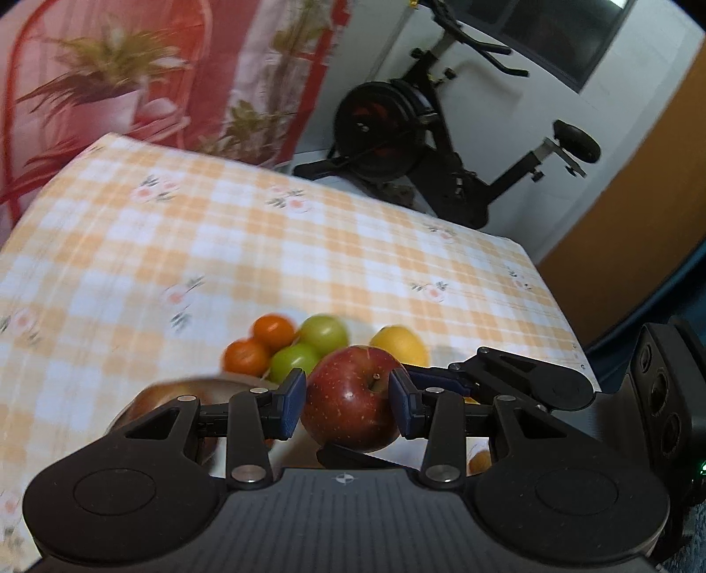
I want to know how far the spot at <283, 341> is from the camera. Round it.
about 27 centimeters
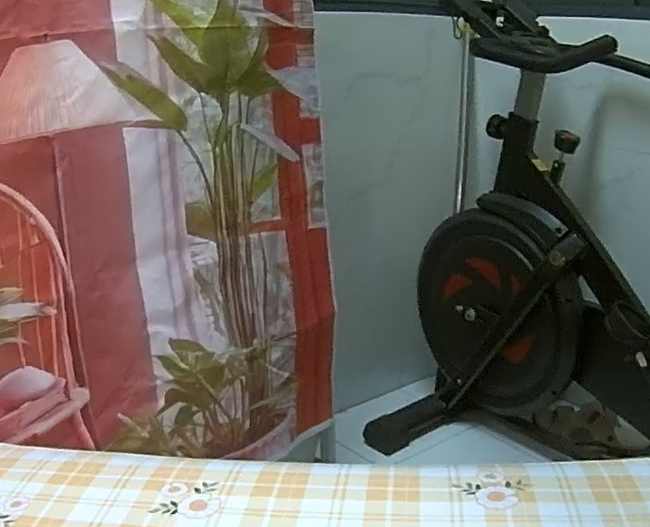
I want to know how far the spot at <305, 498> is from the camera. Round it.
about 60 centimeters
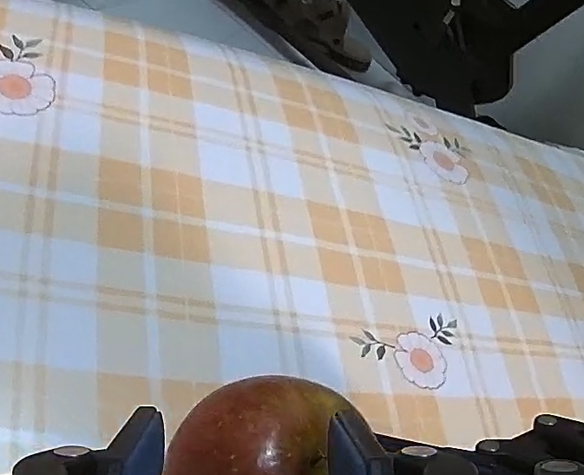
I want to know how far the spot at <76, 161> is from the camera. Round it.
about 27 centimeters
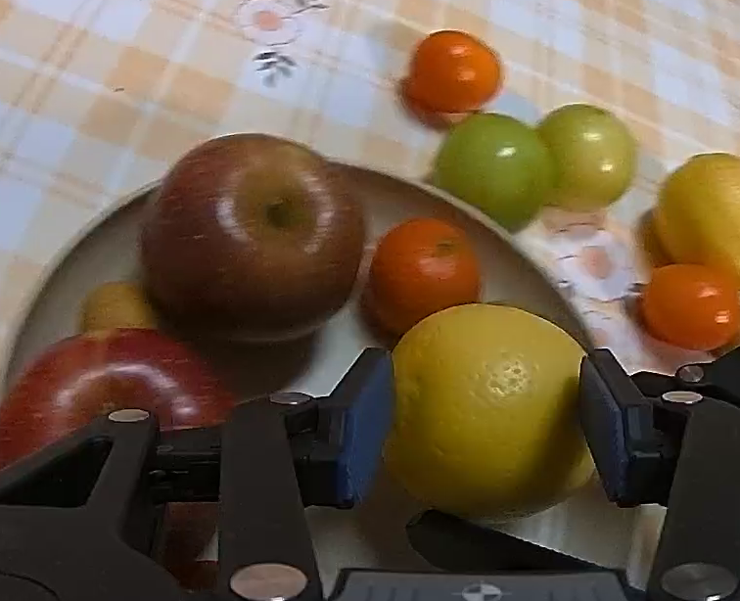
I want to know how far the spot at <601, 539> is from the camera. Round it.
about 22 centimeters
